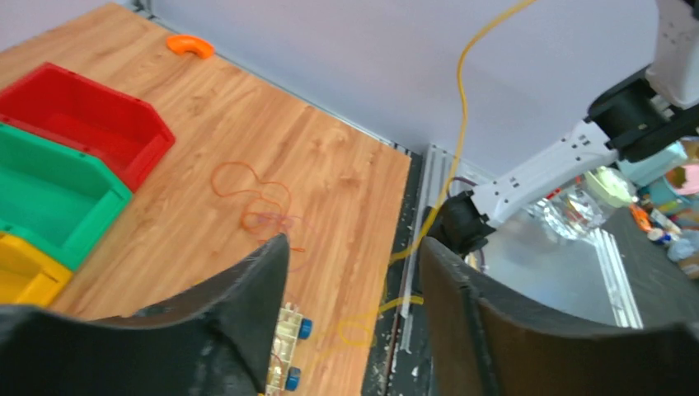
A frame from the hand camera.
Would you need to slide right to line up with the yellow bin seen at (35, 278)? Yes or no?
No
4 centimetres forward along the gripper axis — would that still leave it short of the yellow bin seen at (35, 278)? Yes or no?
Yes
